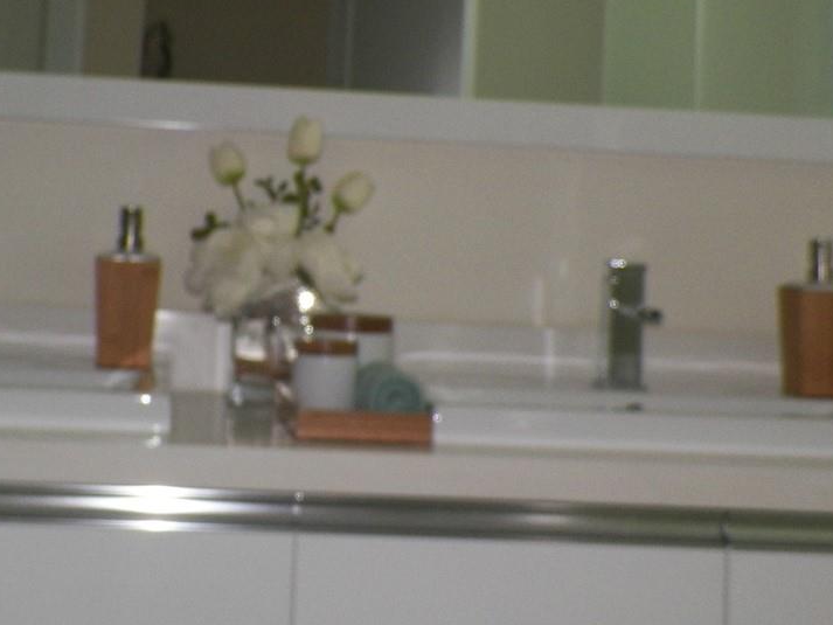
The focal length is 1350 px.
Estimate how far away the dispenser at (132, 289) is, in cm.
162.1
